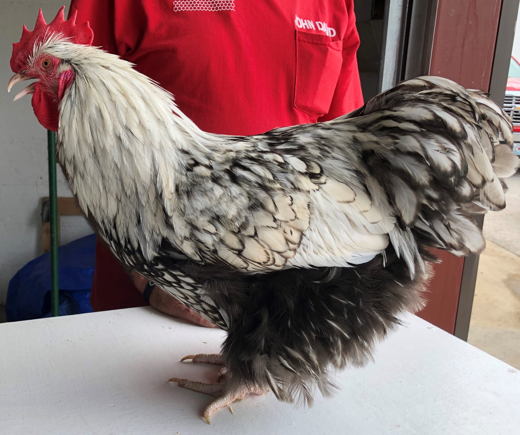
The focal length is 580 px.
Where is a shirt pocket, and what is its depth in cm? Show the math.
Pixel: (316, 72)
Edges: (313, 115), (319, 35)
Size in the image = √((319 − 313)² + (115 − 35)²) = 80 px
Physical size ≈ 14.9 cm
Distance from the camera = focal length × physical size ÷ size in the image = 580 × 14.9 ÷ 80 = 108.0 cm
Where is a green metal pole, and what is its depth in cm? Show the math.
Pixel: (53, 220)
Edges: (51, 131), (54, 314)
Size in the image = √((54 − 51)² + (314 − 131)²) = 183 px
Physical size ≈ 42.3 cm
Distance from the camera = focal length × physical size ÷ size in the image = 580 × 42.3 ÷ 183 = 134.1 cm
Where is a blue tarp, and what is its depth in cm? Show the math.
Pixel: (39, 283)
Edges: (5, 313), (94, 257)
Size in the image = √((94 − 5)² + (313 − 257)²) = 105 px
Physical size ≈ 29.9 cm
Distance from the camera = focal length × physical size ÷ size in the image = 580 × 29.9 ÷ 105 = 165.2 cm
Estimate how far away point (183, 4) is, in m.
0.974
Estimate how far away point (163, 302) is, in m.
1.026
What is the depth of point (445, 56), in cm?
132.2
